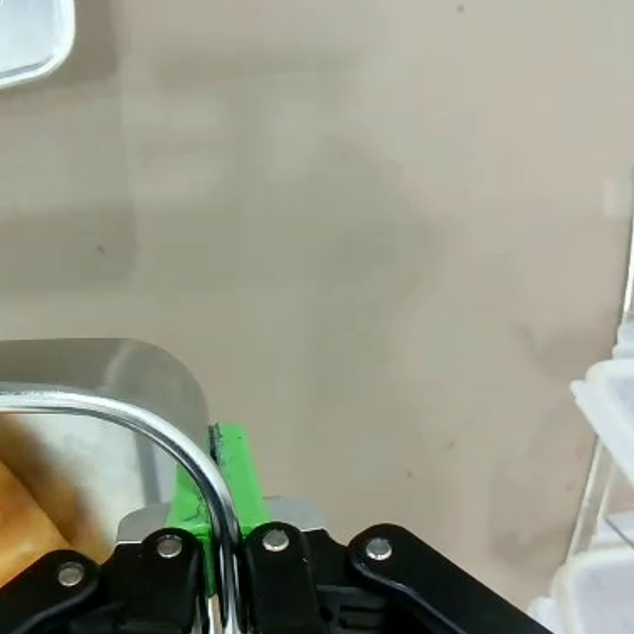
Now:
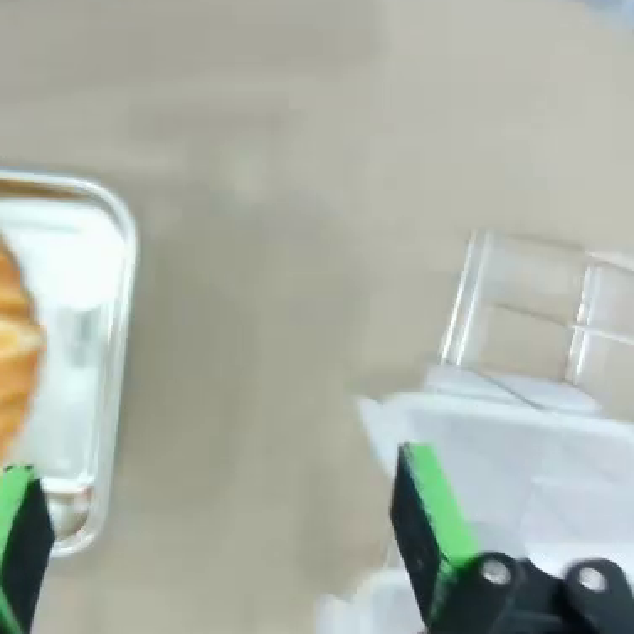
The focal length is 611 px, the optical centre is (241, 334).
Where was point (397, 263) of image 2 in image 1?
[567, 215]
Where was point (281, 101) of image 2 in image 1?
[413, 45]
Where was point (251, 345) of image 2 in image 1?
[421, 333]
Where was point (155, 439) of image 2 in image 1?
[324, 456]
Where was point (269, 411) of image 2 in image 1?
[448, 404]
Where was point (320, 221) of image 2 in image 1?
[479, 178]
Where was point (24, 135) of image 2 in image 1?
[114, 128]
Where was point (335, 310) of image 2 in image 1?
[508, 279]
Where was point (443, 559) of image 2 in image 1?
on the gripper
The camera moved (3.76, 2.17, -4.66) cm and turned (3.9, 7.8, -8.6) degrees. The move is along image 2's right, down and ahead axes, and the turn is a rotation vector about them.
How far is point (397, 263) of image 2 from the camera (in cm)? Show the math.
In image 1: (567, 215)
Lens distortion: too large to triangulate
Estimated depth ≈ 32.5 cm
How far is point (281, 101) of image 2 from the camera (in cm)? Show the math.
In image 1: (413, 45)
Lens distortion: too large to triangulate
Estimated depth ≈ 30.5 cm
